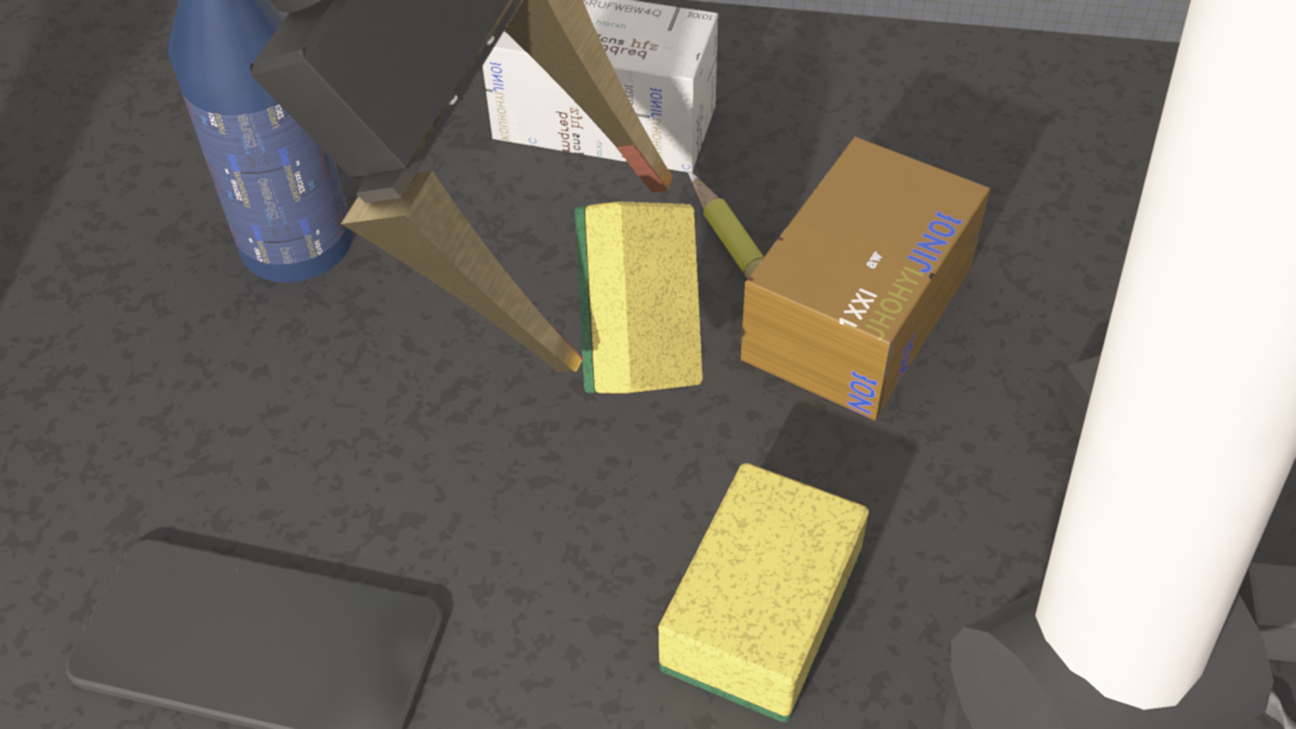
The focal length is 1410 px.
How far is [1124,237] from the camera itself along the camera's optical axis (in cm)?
80.3

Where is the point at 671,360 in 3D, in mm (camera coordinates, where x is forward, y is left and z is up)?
(658, -11, 2)

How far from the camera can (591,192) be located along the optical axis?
0.83 metres

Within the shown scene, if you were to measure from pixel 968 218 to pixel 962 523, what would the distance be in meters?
0.16

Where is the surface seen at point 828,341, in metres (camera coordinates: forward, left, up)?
(0.700, -0.090, 0.011)

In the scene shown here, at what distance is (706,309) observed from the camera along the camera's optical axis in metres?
0.77

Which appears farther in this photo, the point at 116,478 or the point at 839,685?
the point at 116,478

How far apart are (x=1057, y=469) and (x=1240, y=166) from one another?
1.294 ft

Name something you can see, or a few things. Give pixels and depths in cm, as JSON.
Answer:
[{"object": "marker", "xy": [728, 228], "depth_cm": 79.3}, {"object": "phone", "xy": [255, 642], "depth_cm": 64.3}]

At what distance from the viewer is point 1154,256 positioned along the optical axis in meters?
0.37

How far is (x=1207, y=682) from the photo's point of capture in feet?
1.65

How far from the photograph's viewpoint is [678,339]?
0.66m

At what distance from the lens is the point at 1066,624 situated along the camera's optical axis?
48.6 centimetres

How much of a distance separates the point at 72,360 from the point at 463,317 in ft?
0.69

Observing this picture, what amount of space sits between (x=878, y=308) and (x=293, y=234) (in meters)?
0.32

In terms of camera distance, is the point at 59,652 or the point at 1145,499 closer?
the point at 1145,499

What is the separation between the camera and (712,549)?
2.075 feet

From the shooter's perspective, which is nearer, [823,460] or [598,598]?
[598,598]
